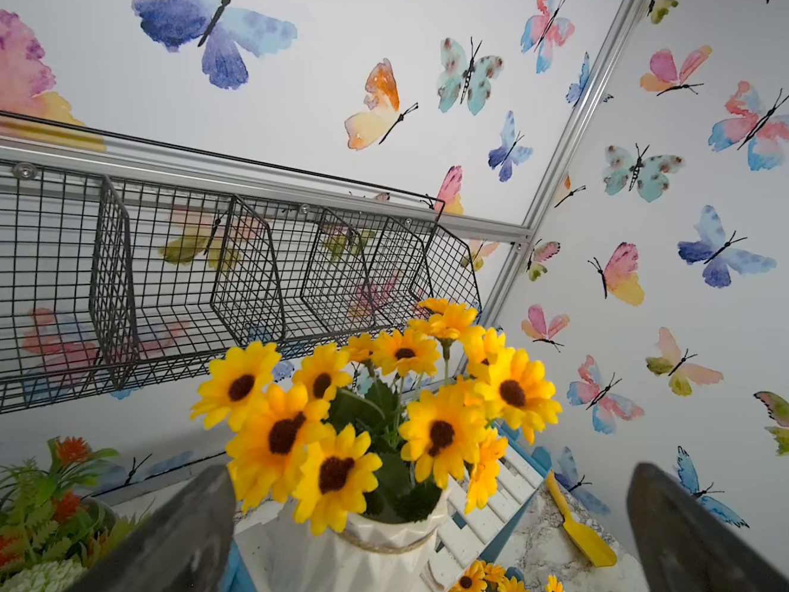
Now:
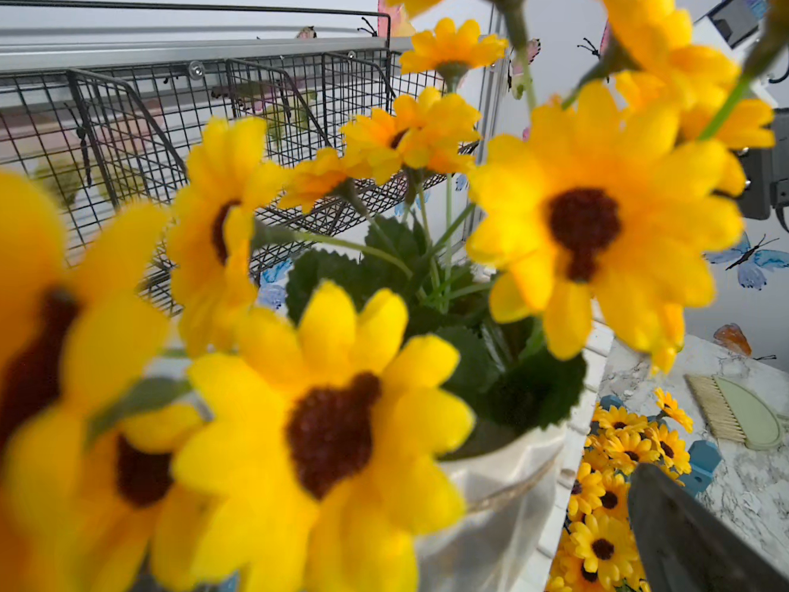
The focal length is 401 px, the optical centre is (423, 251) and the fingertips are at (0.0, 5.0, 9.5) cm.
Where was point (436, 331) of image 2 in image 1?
[379, 453]
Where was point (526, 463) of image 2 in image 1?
[401, 536]
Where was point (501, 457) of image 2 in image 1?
[391, 527]
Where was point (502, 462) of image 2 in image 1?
[390, 530]
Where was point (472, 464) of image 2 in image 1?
[377, 524]
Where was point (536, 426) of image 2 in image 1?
[412, 521]
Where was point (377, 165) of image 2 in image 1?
[385, 365]
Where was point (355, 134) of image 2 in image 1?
[381, 344]
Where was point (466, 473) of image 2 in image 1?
[372, 527]
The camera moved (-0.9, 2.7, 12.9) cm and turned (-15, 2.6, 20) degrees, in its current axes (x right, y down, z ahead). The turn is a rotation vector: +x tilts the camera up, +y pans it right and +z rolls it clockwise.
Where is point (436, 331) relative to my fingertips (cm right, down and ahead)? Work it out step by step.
Same point in image 1: (379, 453)
Lens distortion: small, but non-square pixels can throw off triangulation
Depth by eye ≈ 11.4 cm
Right of the camera ≈ 0.4 cm
Down from the camera ≈ 2.1 cm
From the fingertips = (right, down, depth) − fingertips = (0.4, 2.1, 11.4) − (0.0, 5.0, 9.5) = (0.4, -2.9, 1.9) cm
Is that point where the fingertips would close? no
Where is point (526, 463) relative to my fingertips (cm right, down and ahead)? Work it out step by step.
Same point in image 1: (401, 536)
Lens distortion: small, but non-square pixels can throw off triangulation
Depth by eye ≈ 9.9 cm
Right of the camera ≈ 2.5 cm
Down from the camera ≈ 4.9 cm
From the fingertips = (right, down, depth) − fingertips = (2.5, 4.9, 9.9) − (0.0, 5.0, 9.5) = (2.5, -0.1, 0.4) cm
Is that point where the fingertips would close? maybe
